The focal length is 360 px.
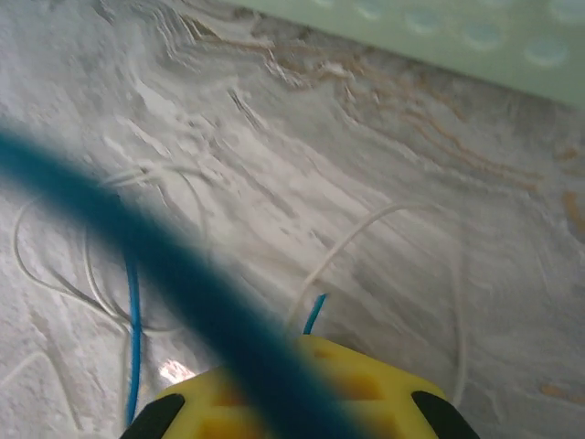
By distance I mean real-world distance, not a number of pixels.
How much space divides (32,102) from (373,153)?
0.153 metres

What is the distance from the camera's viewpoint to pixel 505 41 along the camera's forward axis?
8.2cm

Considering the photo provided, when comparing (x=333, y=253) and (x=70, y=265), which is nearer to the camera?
(x=333, y=253)

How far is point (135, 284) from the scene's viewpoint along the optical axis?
126 mm

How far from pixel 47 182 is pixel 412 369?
15.4cm

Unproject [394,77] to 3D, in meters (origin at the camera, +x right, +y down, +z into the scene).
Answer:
(0.032, -0.045, 0.113)

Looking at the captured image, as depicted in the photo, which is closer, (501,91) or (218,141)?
(501,91)

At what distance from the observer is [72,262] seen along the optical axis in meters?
0.135

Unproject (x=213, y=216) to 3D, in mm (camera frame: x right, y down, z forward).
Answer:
(-27, -1, 122)

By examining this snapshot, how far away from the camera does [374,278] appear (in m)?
0.103

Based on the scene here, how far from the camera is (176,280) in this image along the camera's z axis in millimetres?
121

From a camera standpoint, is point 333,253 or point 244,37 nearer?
point 333,253

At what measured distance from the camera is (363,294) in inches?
4.08

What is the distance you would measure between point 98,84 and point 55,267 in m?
0.077

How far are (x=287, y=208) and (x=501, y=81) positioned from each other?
7.1 cm

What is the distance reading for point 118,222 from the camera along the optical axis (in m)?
0.133

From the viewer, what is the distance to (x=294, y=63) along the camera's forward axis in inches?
4.90

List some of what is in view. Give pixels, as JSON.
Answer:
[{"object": "whitish cable", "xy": [366, 224]}, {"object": "blurred blue strand", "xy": [137, 240]}]
